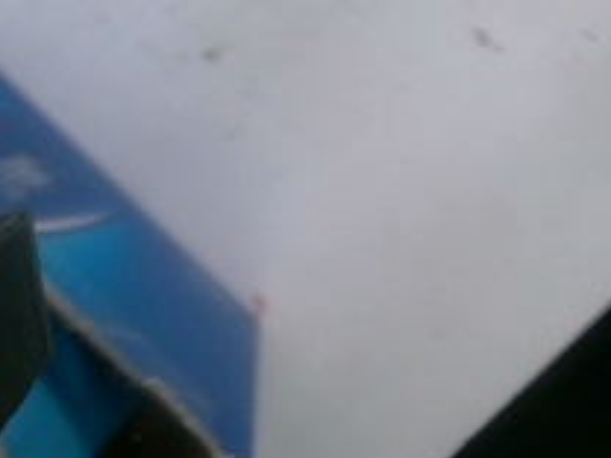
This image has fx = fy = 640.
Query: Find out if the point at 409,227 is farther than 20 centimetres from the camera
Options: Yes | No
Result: Yes
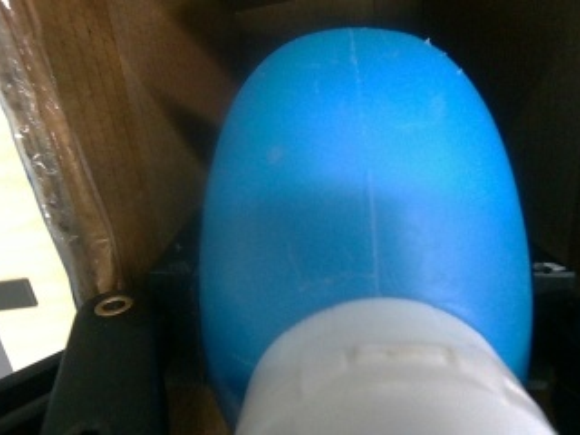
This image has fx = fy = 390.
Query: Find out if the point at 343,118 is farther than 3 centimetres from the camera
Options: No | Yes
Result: Yes
